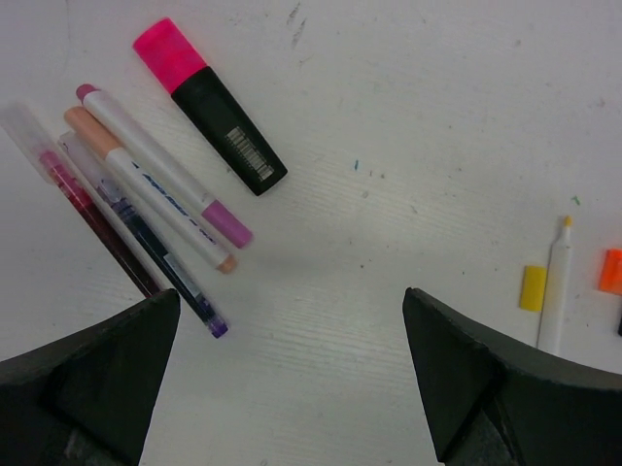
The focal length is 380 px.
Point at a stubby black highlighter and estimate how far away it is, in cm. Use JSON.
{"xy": [192, 84], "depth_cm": 20.2}
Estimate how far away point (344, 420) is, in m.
0.251
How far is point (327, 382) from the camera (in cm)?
24.7
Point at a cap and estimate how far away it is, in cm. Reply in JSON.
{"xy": [162, 48], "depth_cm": 19.8}
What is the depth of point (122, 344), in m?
0.101
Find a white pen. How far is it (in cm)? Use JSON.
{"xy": [81, 120], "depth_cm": 20.2}
